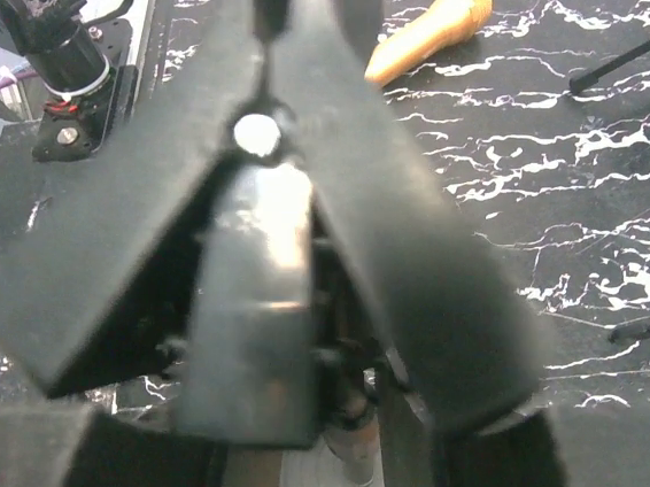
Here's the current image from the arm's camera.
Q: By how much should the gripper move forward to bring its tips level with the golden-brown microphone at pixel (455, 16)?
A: 14.3 in
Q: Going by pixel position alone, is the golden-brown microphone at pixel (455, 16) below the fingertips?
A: no
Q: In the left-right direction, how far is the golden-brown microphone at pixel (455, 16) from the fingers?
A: 4.3 in to the right
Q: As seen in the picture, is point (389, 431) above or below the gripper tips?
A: below
